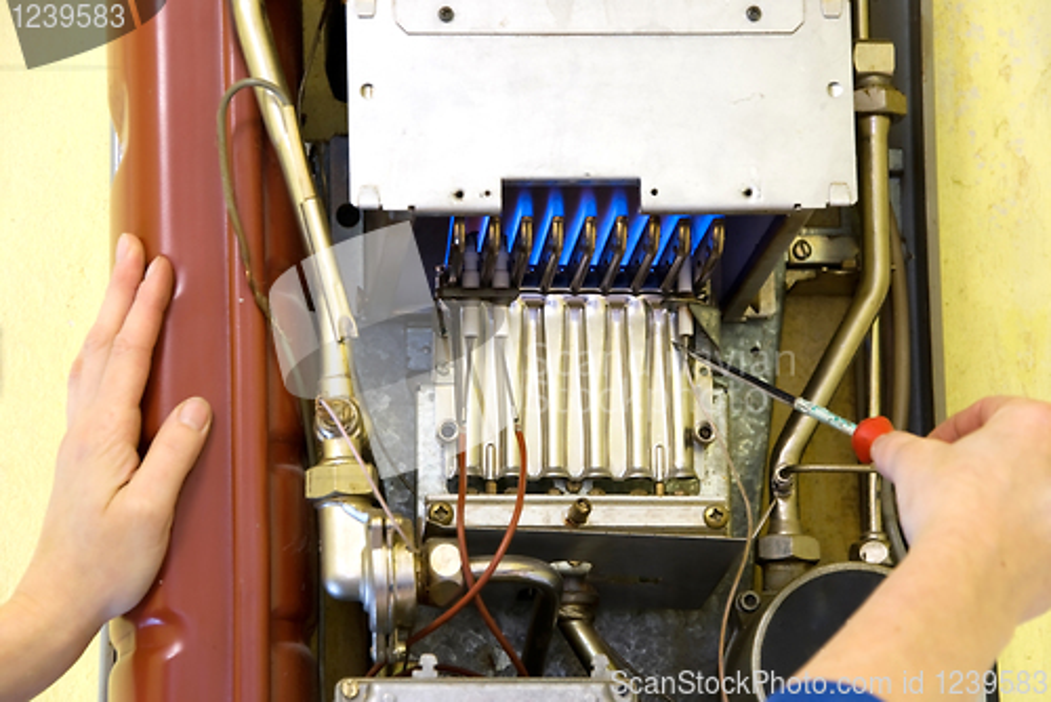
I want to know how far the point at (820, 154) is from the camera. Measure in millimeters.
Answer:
861 mm
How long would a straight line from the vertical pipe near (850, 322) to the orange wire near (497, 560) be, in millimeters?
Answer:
254 mm
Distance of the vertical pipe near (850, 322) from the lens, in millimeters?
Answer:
968 mm
